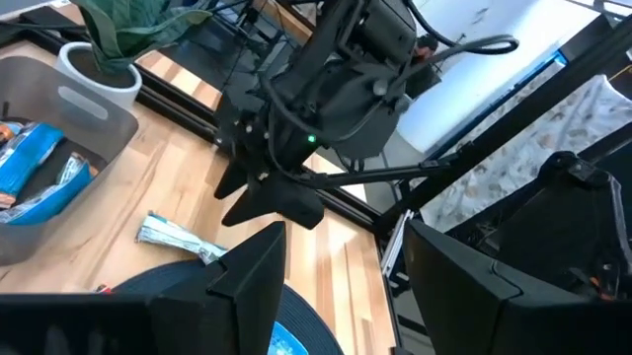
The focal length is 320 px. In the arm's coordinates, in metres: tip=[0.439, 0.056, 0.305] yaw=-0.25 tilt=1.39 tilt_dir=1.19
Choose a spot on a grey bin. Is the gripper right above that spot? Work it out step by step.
Grey bin: pixel (32, 82)
Going straight down, the gripper lands: below the picture
Offset right in the picture ≈ -0.258 m
Offset up in the picture ≈ 0.285 m
Picture right, in the arm's axes = (cos(yaw), sin(yaw)) = (cos(-0.25), sin(-0.25)) = (0.969, -0.247)
Picture up, in the arm's axes = (-sin(yaw), cos(yaw)) = (0.247, 0.969)
Move = offset right × picture right + offset up × picture up = -0.258 × (0.969, -0.247) + 0.285 × (0.247, 0.969) = (-0.180, 0.340) m
New position = tip + move = (0.439, 0.056) + (-0.180, 0.340) = (0.259, 0.396) m
Length of the move = √((-0.180)² + 0.340²) = 0.385 m
Lined up (within 0.02 m)? 0.385 ≥ 0.02, so no
